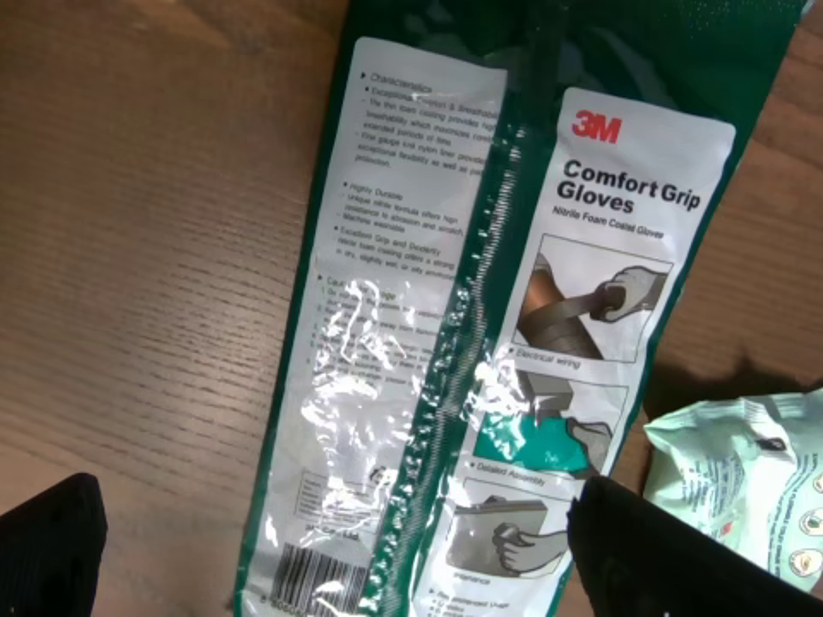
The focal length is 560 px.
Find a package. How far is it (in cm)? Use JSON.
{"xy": [540, 120], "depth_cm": 17.7}
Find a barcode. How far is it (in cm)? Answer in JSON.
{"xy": [316, 583], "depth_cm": 22.9}
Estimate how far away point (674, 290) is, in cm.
19.2
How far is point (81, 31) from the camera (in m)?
0.189
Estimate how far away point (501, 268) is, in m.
0.188
